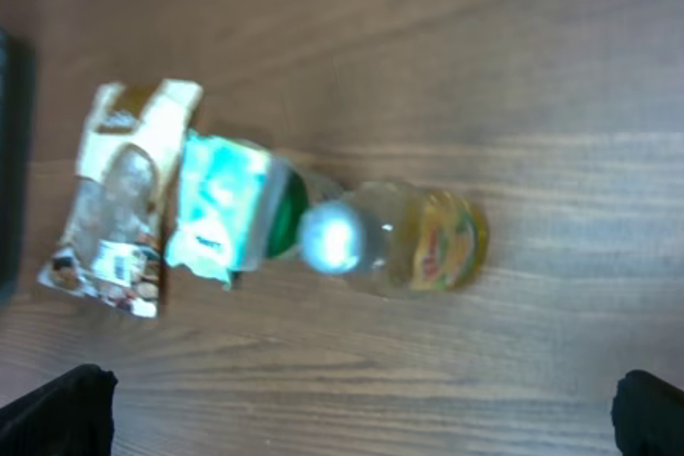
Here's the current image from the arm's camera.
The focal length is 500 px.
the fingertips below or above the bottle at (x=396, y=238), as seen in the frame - below
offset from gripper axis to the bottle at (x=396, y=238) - right by 0.9 centimeters, down by 3.5 centimeters
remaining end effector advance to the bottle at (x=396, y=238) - 13.0 centimeters
